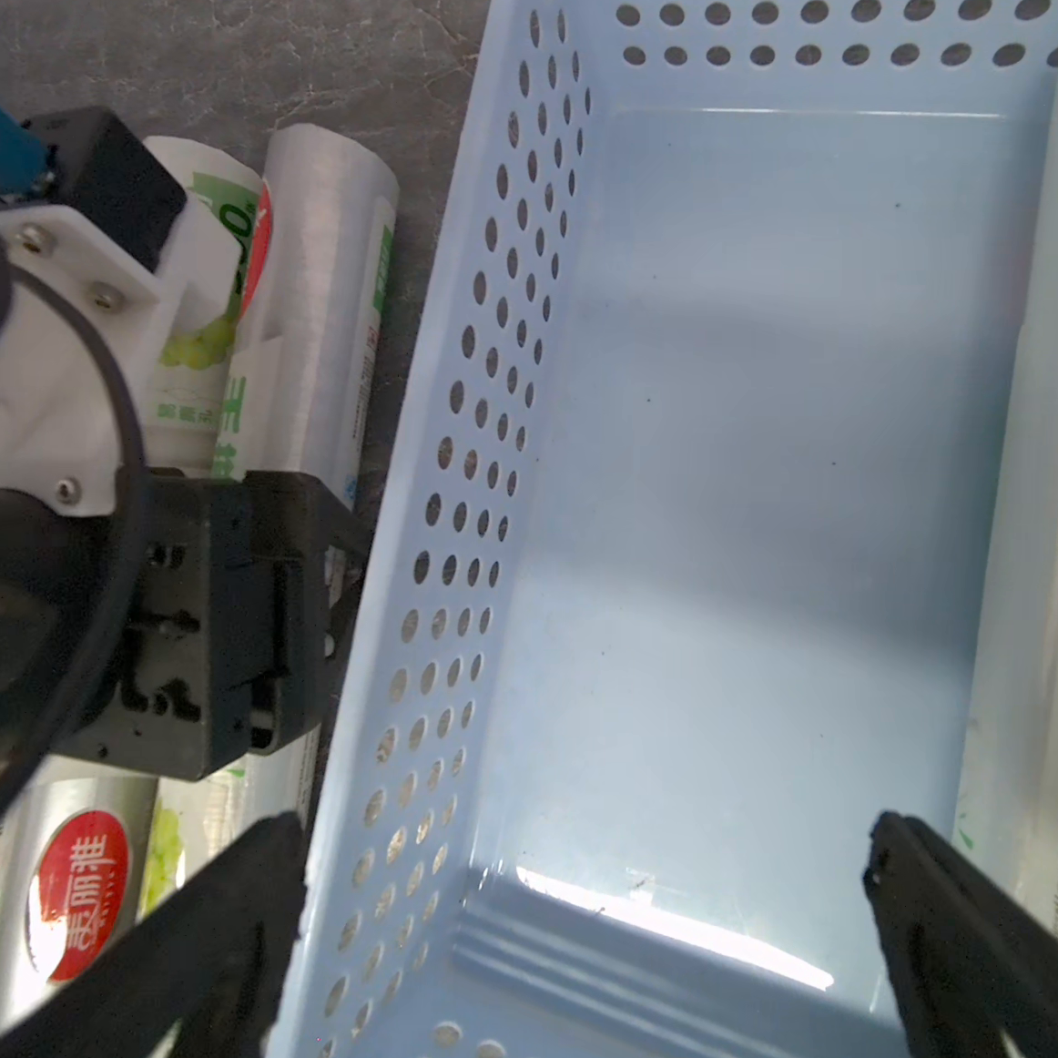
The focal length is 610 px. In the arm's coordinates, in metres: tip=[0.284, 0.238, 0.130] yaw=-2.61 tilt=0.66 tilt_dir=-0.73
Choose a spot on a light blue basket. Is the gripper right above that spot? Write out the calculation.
Light blue basket: at (658, 678)
Going straight down, the gripper lands at: (660, 731)
Offset right in the picture ≈ 0.000 m
Offset up in the picture ≈ 0.016 m
Picture right, in the arm's axes = (cos(yaw), sin(yaw)) = (cos(-2.61), sin(-2.61)) = (-0.862, -0.507)
Picture up, in the arm's axes = (-sin(yaw), cos(yaw)) = (0.507, -0.862)
Move = offset right × picture right + offset up × picture up = 0.000 × (-0.862, -0.507) + 0.016 × (0.507, -0.862) = (0.008, -0.014) m
Target = tip + move = (0.284, 0.238) + (0.008, -0.014) = (0.292, 0.224) m
Length of the move = √(0.008² + (-0.014)²) = 0.016 m
Lined up (within 0.02 m)? 0.016 < 0.02, so yes
